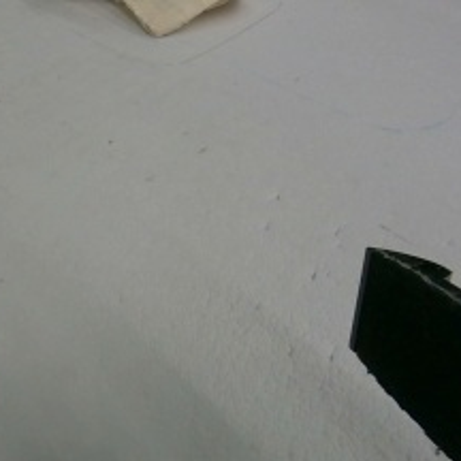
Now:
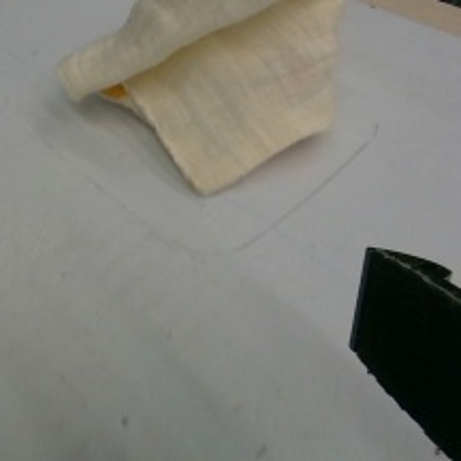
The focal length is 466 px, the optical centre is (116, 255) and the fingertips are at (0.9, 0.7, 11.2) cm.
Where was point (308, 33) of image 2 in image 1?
out of view
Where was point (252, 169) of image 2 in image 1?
[192, 18]
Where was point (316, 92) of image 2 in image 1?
out of view
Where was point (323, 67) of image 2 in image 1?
out of view
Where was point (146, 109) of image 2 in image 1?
out of view
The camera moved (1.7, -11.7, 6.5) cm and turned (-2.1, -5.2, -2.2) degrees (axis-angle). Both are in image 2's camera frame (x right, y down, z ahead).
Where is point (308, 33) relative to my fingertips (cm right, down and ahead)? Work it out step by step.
Same point in image 1: out of view, so can't triangulate
Depth ~ 20.9 cm
Right of the camera ~ 8.7 cm
Down from the camera ~ -10.1 cm
From the fingertips = (right, down, depth) - fingertips = (8.7, -10.1, 20.9) - (0.9, 0.7, 11.2) = (7.8, -10.8, 9.7) cm
Between the fingers? no
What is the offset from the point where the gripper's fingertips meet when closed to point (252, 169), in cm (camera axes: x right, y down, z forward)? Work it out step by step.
Same point in image 1: (192, 18)
Lens distortion: small
Corrected for the turn = (192, 18) rotated by (2.1, 5.2, 2.2) degrees = (248, -5)
Disparity in y = -5 - 169 = -174 px
Pixels from centre = -5 - 255 = -260 px
Depth = (focal length * move down - pixels from centre * move ahead) / disparity = (466 * (-11.7) - (-260) * 6.5) / (-174) = (-5452.2 - (-1690)) / (-174) = -3762.2 / (-174) = 21.6 cm
Right of the camera = (x - centre x) * depth / focal length = (252 - 116) * 21.6 / 466 = 6.3 cm
Down from the camera = (y - centre y) * depth / focal length = (169 - 255) * 21.6 / 466 = -4.0 cm
From the fingertips = (right, down, depth) - fingertips = (6.3, -4.0, 21.6) - (0.9, 0.7, 11.2) = (5.4, -4.7, 10.4) cm
Between the fingers? no
